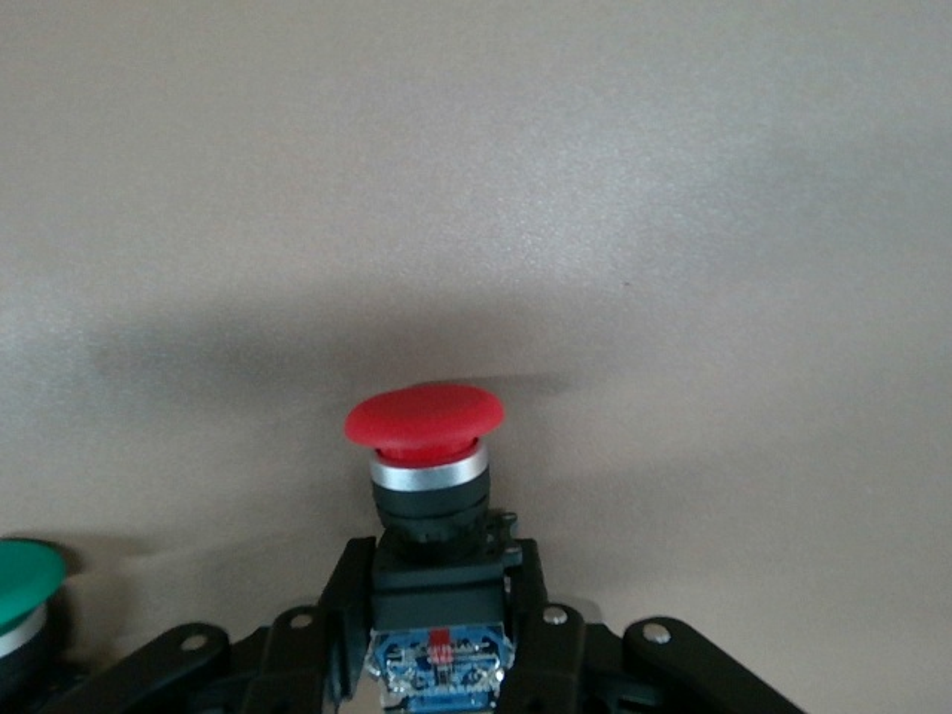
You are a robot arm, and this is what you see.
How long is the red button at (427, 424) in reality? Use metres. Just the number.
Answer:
0.038
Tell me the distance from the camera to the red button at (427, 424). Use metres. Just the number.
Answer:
0.136
